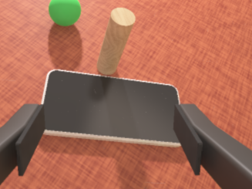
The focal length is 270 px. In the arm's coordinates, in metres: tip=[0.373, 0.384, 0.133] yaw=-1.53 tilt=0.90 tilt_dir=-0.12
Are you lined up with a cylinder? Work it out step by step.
Cylinder: pixel (115, 39)
Where the gripper would land if lowered straight down: (83, 172)
Gap right in the picture ≈ 0.018 m
Gap up in the picture ≈ 0.109 m
Picture right, in the arm's axes = (cos(yaw), sin(yaw)) = (cos(-1.53), sin(-1.53)) = (0.041, -0.999)
Picture up, in the arm's axes = (-sin(yaw), cos(yaw)) = (0.999, 0.041)
Move = gap right × picture right + gap up × picture up = 0.018 × (0.041, -0.999) + 0.109 × (0.999, 0.041) = (0.110, -0.014) m
New position = tip + move = (0.373, 0.384) + (0.110, -0.014) = (0.483, 0.370) m
Distance to move = √(0.110² + (-0.014)²) = 0.111 m
Lined up (within 0.02 m)? 0.111 ≥ 0.02, so no
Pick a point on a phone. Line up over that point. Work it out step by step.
Phone: pixel (109, 109)
Where the gripper would land if lowered straight down: (83, 172)
Gap right in the picture ≈ 0.024 m
Gap up in the picture ≈ 0.061 m
Picture right, in the arm's axes = (cos(yaw), sin(yaw)) = (cos(-1.53), sin(-1.53)) = (0.041, -0.999)
Picture up, in the arm's axes = (-sin(yaw), cos(yaw)) = (0.999, 0.041)
Move = gap right × picture right + gap up × picture up = 0.024 × (0.041, -0.999) + 0.061 × (0.999, 0.041) = (0.062, -0.021) m
New position = tip + move = (0.373, 0.384) + (0.062, -0.021) = (0.435, 0.363) m
Distance to move = √(0.062² + (-0.021)²) = 0.065 m
Lined up before the move (within 0.02 m)? 0.065 ≥ 0.02, so no
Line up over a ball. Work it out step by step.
Ball: pixel (65, 9)
Where the gripper would land if lowered straight down: (83, 172)
Gap right in the picture ≈ -0.035 m
Gap up in the picture ≈ 0.171 m
Picture right, in the arm's axes = (cos(yaw), sin(yaw)) = (cos(-1.53), sin(-1.53)) = (0.041, -0.999)
Picture up, in the arm's axes = (-sin(yaw), cos(yaw)) = (0.999, 0.041)
Move = gap right × picture right + gap up × picture up = -0.035 × (0.041, -0.999) + 0.171 × (0.999, 0.041) = (0.169, 0.042) m
New position = tip + move = (0.373, 0.384) + (0.169, 0.042) = (0.542, 0.426) m
Distance to move = √(0.169² + 0.042²) = 0.174 m
Lined up before the move (within 0.02 m)? 0.174 ≥ 0.02, so no
